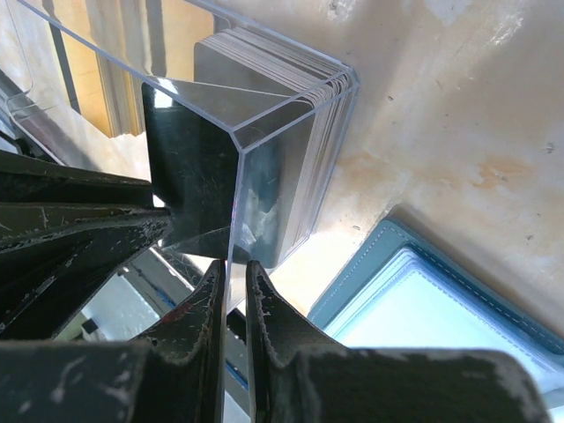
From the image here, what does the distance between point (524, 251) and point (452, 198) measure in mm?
28

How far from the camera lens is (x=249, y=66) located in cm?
13.0

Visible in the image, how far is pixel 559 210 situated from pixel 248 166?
0.092m

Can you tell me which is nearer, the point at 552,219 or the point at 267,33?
the point at 552,219

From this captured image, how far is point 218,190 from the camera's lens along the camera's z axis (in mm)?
144

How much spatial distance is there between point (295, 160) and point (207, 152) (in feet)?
0.107

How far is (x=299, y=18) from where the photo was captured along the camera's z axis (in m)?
0.139

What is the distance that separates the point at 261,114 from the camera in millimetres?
111

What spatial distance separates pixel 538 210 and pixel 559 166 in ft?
0.051

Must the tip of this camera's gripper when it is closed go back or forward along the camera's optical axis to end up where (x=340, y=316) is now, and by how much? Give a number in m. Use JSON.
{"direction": "forward", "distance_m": 0.050}

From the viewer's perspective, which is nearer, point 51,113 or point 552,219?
point 552,219

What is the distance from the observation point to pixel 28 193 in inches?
4.39

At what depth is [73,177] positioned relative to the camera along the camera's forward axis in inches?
4.79

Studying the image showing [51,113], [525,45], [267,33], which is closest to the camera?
[525,45]

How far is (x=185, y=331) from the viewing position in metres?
0.078

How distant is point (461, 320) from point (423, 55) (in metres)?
0.094

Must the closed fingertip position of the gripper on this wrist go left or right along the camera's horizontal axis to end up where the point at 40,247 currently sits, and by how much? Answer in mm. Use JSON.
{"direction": "left", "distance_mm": 53}

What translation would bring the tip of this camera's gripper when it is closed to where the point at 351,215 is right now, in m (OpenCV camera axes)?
(0.047, -0.020, 0.023)

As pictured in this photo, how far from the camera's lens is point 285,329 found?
82mm

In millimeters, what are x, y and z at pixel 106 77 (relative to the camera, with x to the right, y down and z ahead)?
(-94, -71, 196)

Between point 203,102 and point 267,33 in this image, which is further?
point 267,33

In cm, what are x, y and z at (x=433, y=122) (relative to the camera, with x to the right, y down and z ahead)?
(4.9, -2.9, 12.8)

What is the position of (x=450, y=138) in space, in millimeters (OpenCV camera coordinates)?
(54, -23, 127)

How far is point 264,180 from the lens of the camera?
0.399 ft

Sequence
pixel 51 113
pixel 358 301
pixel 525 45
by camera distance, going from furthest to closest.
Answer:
1. pixel 51 113
2. pixel 358 301
3. pixel 525 45

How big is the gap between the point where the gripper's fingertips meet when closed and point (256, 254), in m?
0.009
